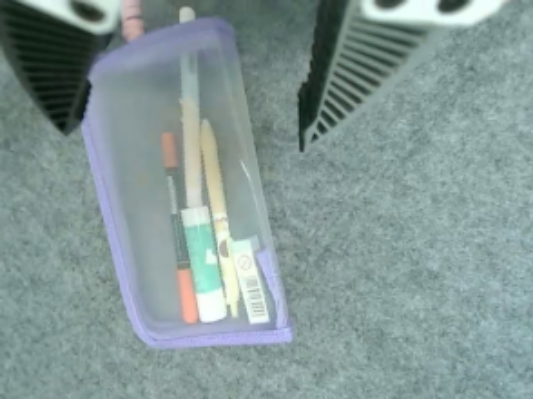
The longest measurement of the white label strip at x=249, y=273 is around 2.4 in.
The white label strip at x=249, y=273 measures 0.6 in across.
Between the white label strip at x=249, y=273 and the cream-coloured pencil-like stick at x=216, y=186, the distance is 2.6 in.
